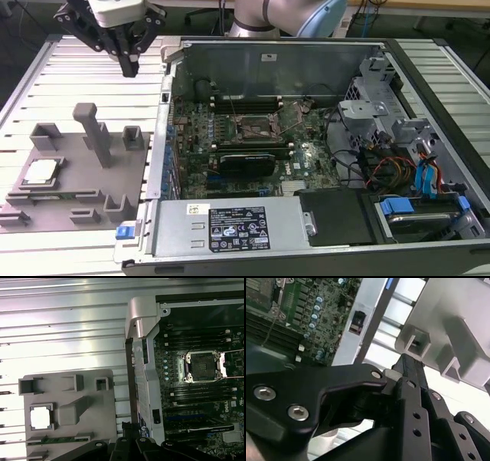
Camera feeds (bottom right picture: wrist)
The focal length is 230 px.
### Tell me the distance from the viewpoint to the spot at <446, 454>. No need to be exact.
about 8 cm

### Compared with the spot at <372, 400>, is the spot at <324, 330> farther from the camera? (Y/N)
Y

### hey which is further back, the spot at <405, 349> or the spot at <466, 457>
the spot at <405, 349>

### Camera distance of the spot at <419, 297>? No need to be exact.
about 33 cm

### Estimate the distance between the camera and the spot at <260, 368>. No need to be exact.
about 35 cm

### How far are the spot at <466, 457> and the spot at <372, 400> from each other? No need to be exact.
about 5 cm

